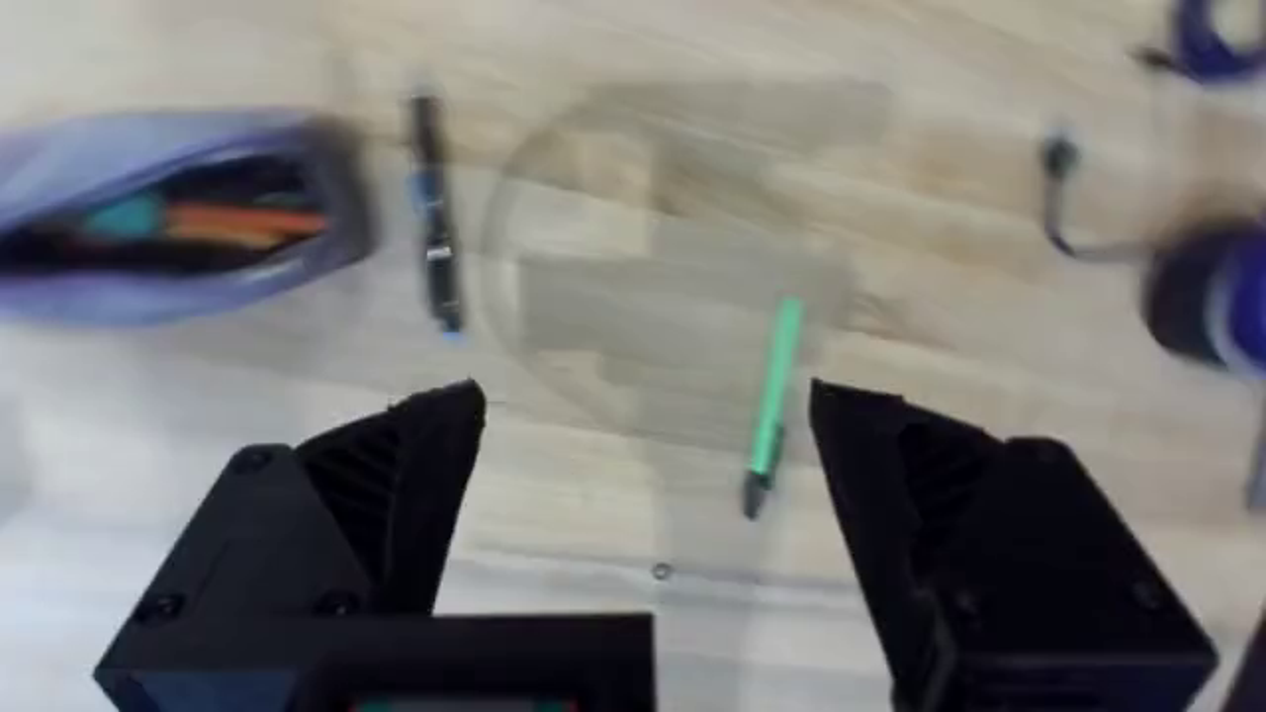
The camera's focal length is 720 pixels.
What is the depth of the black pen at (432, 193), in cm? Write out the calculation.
True size ≈ 13.0 cm
Opposite edges: (421, 96), (448, 333)
Apparent size = √((448 − 421)² + (333 − 96)²) = 239 px
Distance = focal length × true size ÷ apparent size = 720 × 13.0 ÷ 239 = 39.2 cm
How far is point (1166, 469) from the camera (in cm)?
49.3
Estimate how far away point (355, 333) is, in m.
0.413
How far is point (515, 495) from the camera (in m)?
0.446
